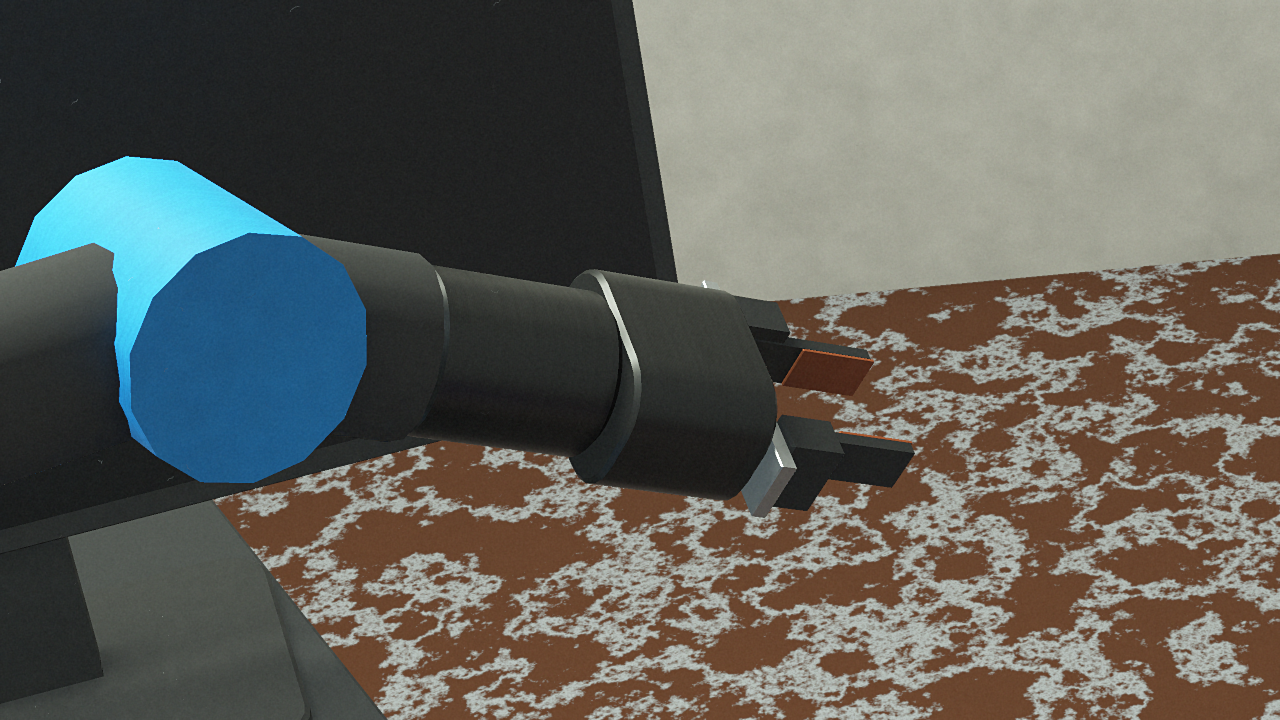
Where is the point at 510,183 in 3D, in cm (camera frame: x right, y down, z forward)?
(-5.5, -7.4, 129.5)

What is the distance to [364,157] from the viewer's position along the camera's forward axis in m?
1.274

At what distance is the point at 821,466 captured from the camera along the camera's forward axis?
98.1 centimetres

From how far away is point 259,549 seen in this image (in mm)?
3137

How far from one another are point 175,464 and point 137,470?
17.38 inches

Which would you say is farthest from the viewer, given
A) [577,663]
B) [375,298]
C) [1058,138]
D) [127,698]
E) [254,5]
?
[1058,138]

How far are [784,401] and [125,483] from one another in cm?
197.4

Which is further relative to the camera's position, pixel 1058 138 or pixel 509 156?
pixel 1058 138

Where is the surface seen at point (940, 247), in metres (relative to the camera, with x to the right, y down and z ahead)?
(0.333, -0.125, 3.410)

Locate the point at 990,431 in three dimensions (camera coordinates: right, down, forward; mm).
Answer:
(356, 73, 3125)

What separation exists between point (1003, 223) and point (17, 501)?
2203mm

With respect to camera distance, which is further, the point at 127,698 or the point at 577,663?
the point at 577,663

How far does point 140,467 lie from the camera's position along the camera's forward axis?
51.46 inches

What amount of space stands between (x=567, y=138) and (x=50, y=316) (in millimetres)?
465

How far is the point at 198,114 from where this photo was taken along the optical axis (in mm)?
1248

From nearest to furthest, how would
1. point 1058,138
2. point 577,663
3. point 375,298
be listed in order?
1. point 375,298
2. point 577,663
3. point 1058,138

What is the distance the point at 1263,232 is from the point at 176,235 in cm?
262.8

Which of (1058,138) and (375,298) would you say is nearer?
(375,298)

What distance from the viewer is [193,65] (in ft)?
4.065

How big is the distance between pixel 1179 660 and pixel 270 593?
147.5 centimetres

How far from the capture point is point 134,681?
4.424 feet

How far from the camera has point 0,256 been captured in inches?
49.29

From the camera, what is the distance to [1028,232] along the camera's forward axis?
3392 millimetres
